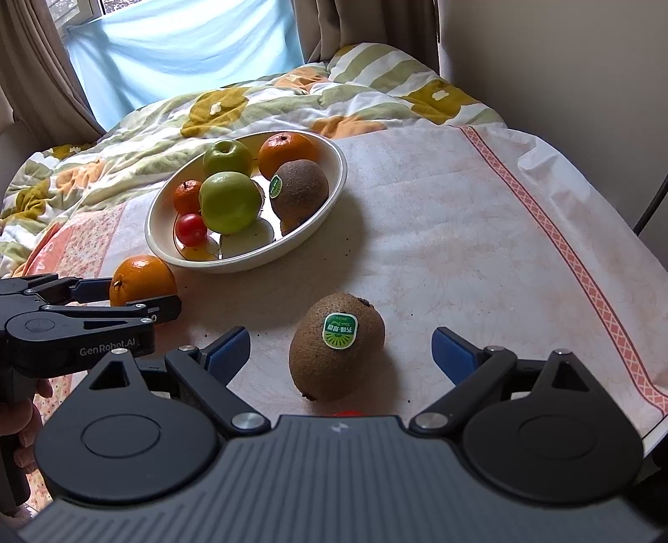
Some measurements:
relative depth pixel 557,142 wrt the bowl at 329,200 (mm) = 449
relative depth pixel 552,280 wrt the loose kiwi at 336,346 (mm) = 43
relative depth pixel 170,203 wrt pixel 172,257 (mm) = 74
relative depth pixel 488,21 wrt pixel 127,215 (mm) = 408
pixel 386,125 z-depth (mm) = 685
straight-line distance the loose kiwi at 336,346 to the bowl at 329,200 (mm) = 119
